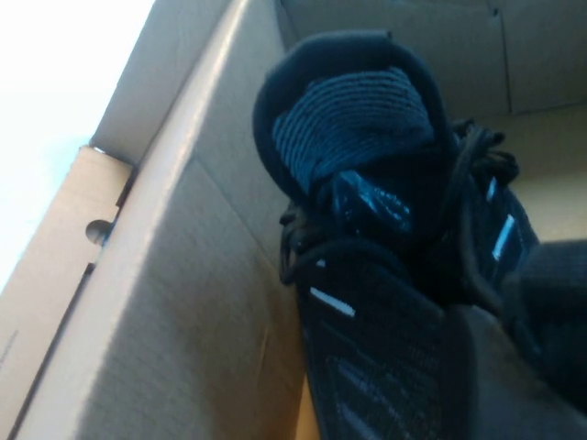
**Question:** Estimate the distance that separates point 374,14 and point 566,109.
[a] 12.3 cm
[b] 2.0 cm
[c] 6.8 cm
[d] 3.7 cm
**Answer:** a

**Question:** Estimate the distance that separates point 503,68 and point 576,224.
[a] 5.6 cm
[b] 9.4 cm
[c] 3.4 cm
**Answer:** b

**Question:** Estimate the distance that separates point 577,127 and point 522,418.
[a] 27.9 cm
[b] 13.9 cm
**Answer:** a

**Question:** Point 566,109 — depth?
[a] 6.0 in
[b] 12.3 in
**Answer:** b

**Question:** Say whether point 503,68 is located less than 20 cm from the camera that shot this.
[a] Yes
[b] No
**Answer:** b

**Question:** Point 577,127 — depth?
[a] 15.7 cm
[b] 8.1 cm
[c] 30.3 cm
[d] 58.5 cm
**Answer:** c

